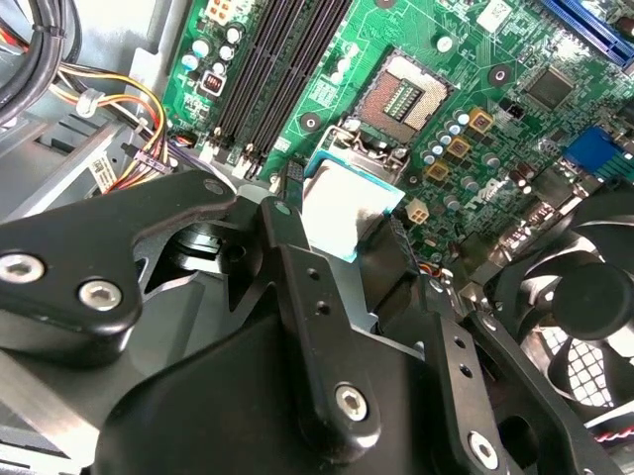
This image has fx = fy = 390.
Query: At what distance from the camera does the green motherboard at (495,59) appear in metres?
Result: 0.205 meters
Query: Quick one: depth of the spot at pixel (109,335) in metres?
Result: 0.059 meters
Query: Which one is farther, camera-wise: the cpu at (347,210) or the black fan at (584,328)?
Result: The black fan
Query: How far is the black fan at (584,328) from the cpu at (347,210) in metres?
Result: 0.122 meters
